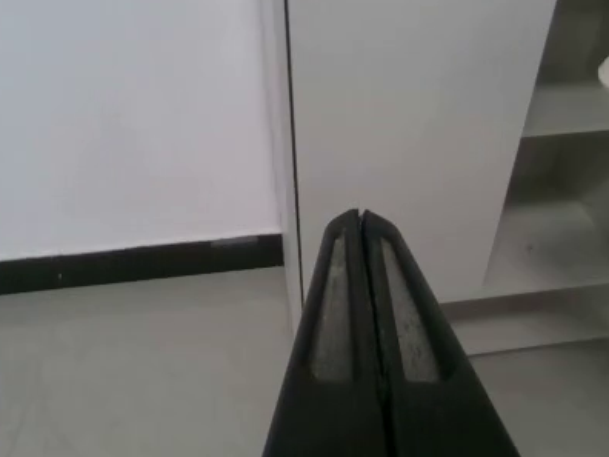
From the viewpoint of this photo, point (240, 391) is 77.6 cm away.
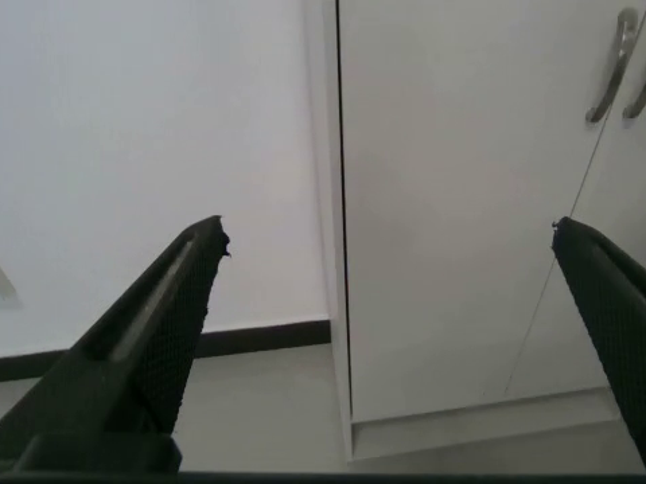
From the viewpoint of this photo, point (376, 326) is 56.3 cm away.
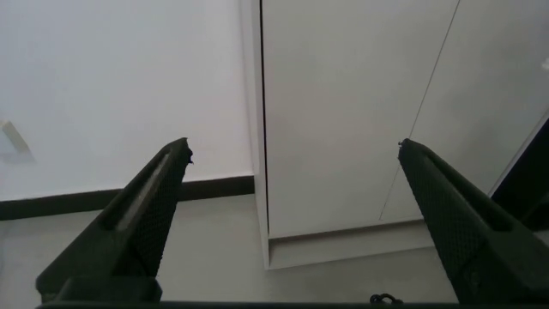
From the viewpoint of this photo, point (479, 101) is 46.7 cm away.
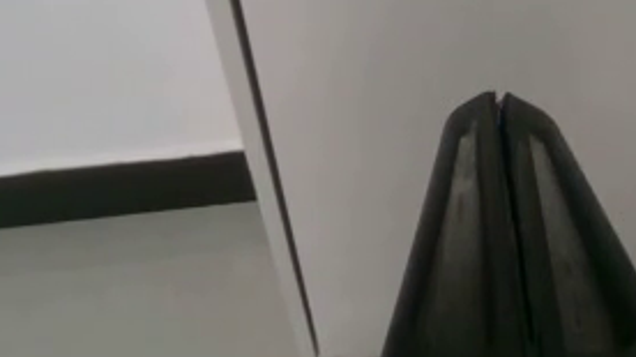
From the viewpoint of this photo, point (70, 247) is 79.3 cm away.
